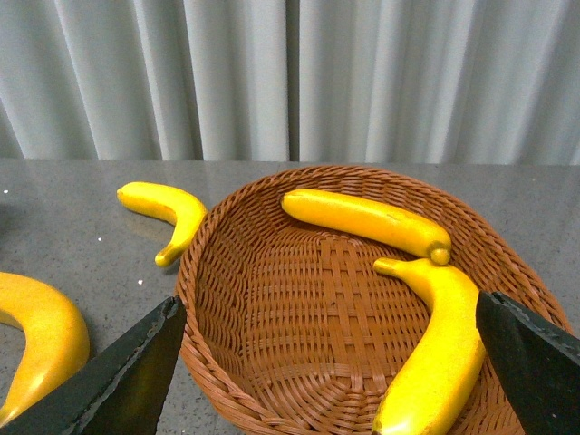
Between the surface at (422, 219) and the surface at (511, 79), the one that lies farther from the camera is the surface at (511, 79).
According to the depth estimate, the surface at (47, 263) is 38.4 cm from the camera.
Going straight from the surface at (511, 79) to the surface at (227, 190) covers 49.2 cm.
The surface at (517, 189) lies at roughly 54.1 cm from the camera.
